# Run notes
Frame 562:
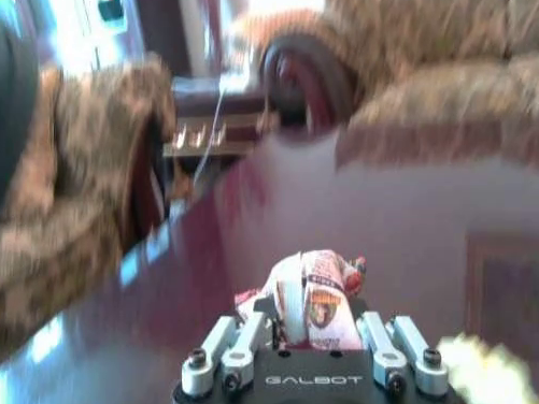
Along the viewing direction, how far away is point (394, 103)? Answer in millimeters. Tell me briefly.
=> Looks like 1122 mm.
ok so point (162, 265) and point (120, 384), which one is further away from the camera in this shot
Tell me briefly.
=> Looks like point (162, 265).
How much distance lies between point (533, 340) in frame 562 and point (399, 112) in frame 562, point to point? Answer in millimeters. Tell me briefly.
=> ~910 mm
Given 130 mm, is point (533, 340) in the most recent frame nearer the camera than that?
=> No.
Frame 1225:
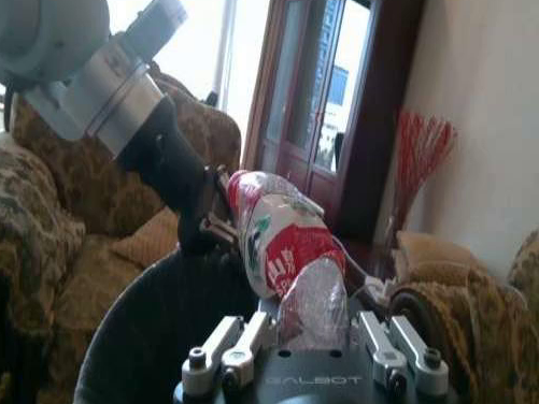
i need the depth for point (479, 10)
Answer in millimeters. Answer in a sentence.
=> That's 2151 mm.
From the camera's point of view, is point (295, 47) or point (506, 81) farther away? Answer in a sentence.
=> Point (295, 47) is further away.
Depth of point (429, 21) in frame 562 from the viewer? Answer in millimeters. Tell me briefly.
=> 1472 mm, roughly.
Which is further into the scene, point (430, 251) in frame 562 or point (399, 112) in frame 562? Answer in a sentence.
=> Point (399, 112) in frame 562 sits farther back.
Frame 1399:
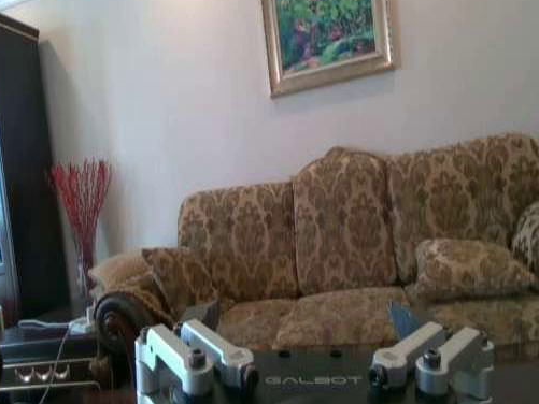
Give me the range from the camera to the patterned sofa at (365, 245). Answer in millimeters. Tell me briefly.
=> Estimated at 1855 mm.
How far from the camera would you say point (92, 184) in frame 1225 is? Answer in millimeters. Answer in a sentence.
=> That's 1515 mm.
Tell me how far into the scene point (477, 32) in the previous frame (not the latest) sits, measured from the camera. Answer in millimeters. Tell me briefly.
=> 2151 mm from the camera.
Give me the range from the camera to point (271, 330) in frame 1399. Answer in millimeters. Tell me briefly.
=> About 1542 mm.
